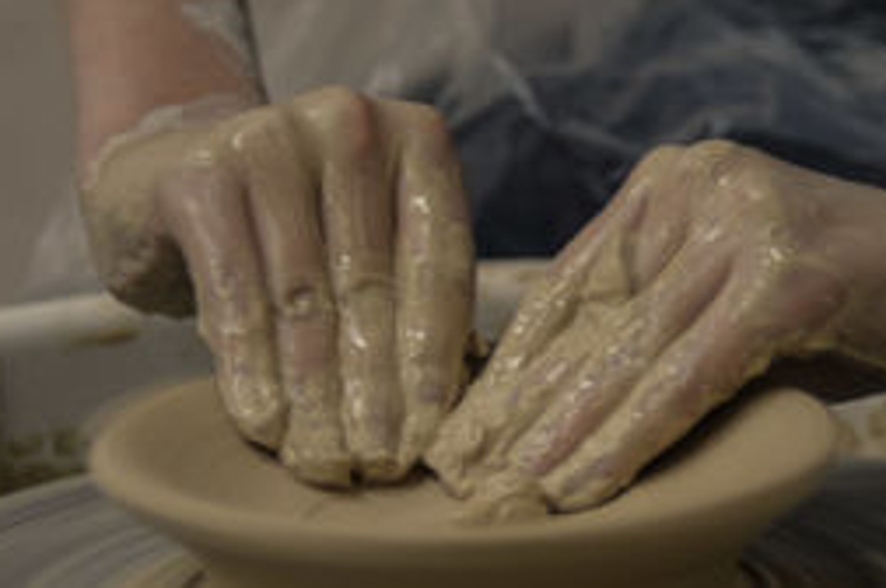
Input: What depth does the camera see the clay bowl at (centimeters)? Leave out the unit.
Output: 60.5
